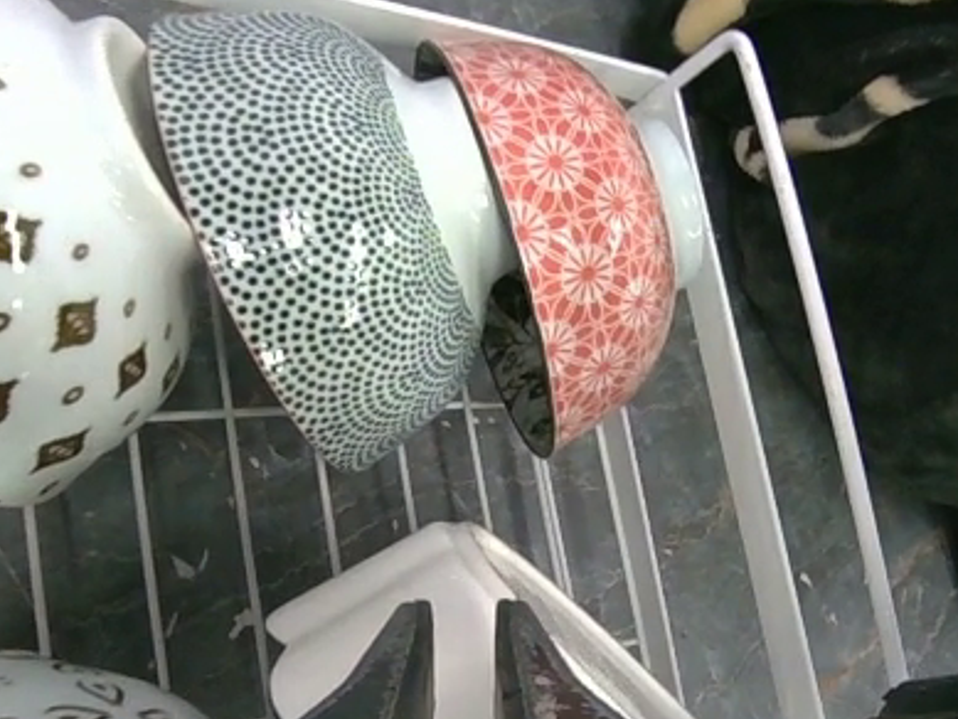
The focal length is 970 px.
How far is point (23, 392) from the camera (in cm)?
17.2
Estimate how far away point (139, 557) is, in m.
0.286
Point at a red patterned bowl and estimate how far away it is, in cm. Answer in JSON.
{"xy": [579, 321], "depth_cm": 22.7}
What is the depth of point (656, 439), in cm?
41.4
